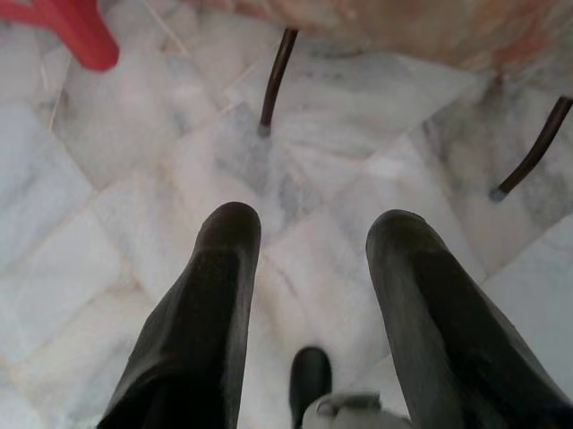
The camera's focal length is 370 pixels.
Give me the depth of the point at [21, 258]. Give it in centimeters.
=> 66.3 centimeters
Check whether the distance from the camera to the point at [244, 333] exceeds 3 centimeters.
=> yes
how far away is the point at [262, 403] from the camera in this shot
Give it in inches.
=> 24.1 inches
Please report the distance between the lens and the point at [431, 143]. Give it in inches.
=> 29.0 inches
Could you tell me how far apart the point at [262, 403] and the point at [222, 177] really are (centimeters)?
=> 41.1 centimeters
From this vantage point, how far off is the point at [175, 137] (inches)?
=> 28.2 inches
